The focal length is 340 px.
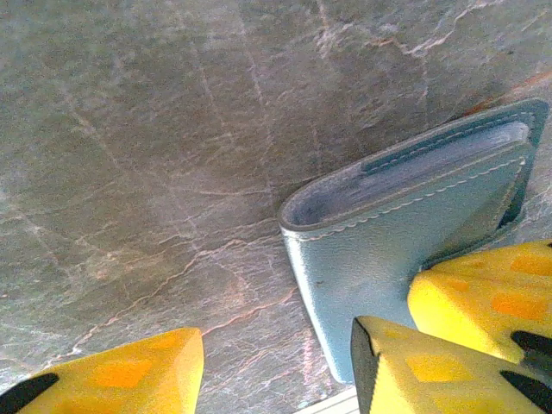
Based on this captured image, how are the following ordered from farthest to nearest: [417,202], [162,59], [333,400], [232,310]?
[333,400] > [232,310] > [417,202] > [162,59]

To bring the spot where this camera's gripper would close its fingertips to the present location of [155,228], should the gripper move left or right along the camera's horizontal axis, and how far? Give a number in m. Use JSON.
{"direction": "left", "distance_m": 0.030}

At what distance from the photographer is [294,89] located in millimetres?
74

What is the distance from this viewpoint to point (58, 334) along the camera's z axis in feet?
0.307

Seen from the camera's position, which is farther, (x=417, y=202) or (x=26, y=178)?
(x=417, y=202)

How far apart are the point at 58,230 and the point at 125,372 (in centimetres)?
3.4

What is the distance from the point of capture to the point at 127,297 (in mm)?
94

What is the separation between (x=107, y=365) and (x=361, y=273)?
69 mm

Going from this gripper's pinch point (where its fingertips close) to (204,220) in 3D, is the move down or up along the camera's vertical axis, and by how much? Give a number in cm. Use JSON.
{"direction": "up", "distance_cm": 3.1}

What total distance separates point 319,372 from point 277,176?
0.433 feet

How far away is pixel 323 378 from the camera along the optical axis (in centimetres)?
18.4

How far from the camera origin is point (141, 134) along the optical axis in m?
0.069

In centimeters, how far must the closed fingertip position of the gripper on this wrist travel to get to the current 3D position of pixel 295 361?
7.6

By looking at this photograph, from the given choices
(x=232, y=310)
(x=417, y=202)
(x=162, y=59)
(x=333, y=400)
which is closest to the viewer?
(x=162, y=59)

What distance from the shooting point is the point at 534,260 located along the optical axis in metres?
0.100

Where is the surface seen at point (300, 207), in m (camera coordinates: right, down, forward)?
(0.008, 0.000, 0.092)

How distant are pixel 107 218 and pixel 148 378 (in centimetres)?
3.6

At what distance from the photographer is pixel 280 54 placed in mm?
69

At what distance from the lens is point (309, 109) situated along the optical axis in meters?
0.079

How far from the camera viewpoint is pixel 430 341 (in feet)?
0.242

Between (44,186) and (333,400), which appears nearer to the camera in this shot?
(44,186)

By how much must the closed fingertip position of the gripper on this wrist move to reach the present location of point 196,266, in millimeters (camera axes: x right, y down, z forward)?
(-23, -18, 3)

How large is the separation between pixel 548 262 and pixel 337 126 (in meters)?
0.074

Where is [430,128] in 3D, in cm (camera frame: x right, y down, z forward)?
(4.6, -2.3, 9.7)

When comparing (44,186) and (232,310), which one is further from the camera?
(232,310)

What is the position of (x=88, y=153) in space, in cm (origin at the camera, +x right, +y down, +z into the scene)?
(-3.6, -1.1, 6.7)

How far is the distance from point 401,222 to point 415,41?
4.4cm
